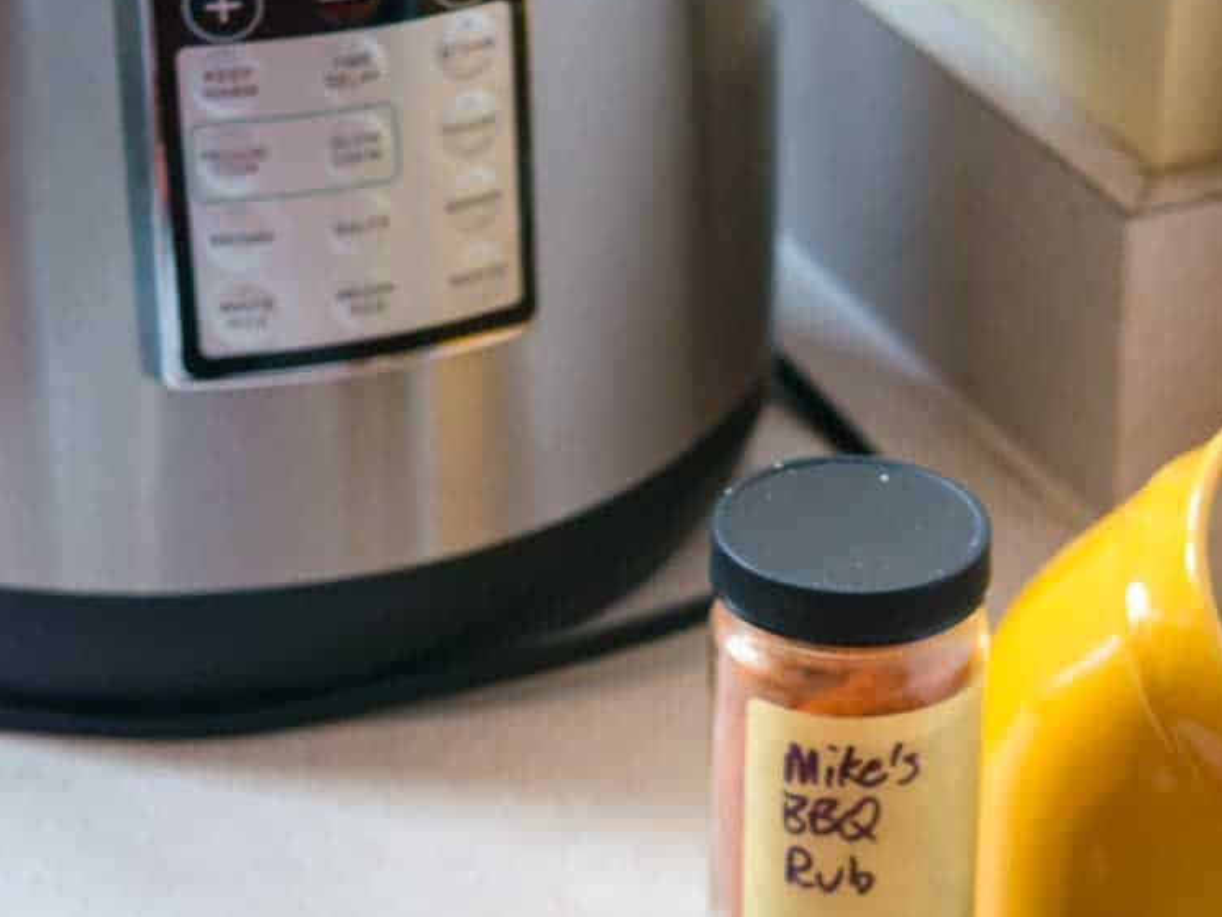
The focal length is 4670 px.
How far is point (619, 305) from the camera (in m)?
0.849
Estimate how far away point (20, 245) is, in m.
0.791
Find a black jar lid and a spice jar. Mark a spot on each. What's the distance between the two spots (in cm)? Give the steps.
Black jar lid: at (850, 550), depth: about 74.9 cm
Spice jar: at (842, 789), depth: about 75.6 cm
Offset across the image: about 3.8 cm
Depth offset = 75.6 - 74.9 = 0.7 cm
Distance = sqrt(offset across the image^2 + depth offset^2) = sqrt(3.8^2 + 0.7^2) = 3.9 cm
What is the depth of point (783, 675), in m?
0.751
